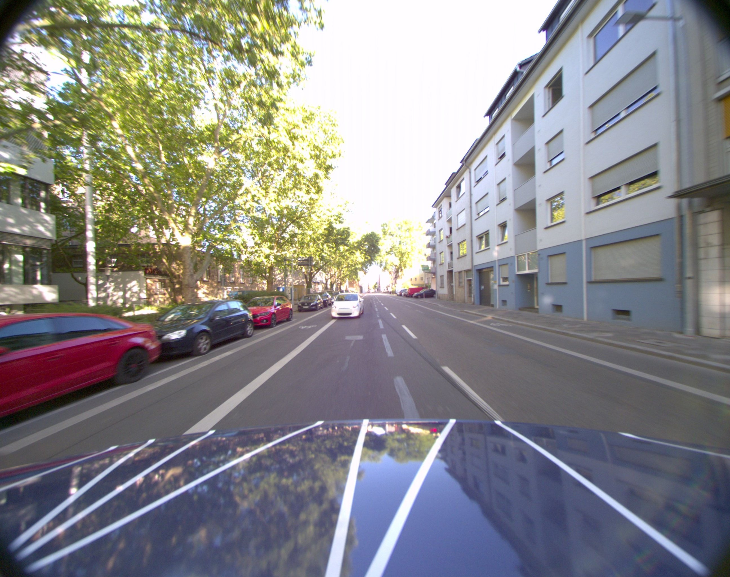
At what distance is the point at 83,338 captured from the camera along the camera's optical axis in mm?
4219

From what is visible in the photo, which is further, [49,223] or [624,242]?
[49,223]

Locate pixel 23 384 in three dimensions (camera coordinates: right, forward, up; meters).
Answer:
(-4.40, 3.29, -1.20)

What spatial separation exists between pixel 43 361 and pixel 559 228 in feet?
53.1

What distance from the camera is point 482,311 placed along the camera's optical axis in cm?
1758

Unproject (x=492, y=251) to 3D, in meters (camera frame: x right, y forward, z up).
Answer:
(9.11, 18.54, 2.89)

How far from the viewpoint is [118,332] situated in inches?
189

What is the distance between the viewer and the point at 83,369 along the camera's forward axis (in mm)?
3995

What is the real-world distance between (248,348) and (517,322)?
37.9 ft

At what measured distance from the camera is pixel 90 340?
425cm

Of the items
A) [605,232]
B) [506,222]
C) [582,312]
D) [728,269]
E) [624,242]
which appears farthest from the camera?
[506,222]

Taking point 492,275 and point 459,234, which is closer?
point 492,275

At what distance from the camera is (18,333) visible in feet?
11.4

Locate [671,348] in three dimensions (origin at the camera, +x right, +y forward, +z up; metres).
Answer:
(7.72, 6.48, -1.44)

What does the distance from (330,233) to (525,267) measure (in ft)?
49.1

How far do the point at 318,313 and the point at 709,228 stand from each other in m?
18.3

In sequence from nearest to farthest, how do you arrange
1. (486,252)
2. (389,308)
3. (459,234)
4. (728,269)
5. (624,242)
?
(728,269), (624,242), (486,252), (389,308), (459,234)

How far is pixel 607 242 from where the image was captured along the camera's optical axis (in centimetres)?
948

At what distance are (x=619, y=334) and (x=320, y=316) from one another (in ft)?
48.4

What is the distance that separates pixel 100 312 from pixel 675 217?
18.5 meters

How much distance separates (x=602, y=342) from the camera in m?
7.48

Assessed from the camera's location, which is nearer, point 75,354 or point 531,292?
point 75,354

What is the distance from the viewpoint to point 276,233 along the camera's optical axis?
82.0 ft
